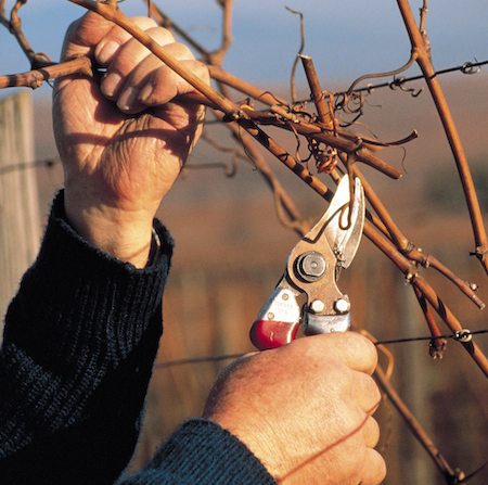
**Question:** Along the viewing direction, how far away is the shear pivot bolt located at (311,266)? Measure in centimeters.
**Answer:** 46.0cm

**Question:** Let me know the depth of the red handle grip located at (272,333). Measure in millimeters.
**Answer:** 460mm

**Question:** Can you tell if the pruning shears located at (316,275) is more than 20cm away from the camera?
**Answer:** yes

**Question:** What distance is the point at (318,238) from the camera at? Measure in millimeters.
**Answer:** 462mm

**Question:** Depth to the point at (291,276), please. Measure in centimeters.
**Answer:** 46.3cm

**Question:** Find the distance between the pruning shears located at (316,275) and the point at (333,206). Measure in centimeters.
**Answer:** 4.0cm

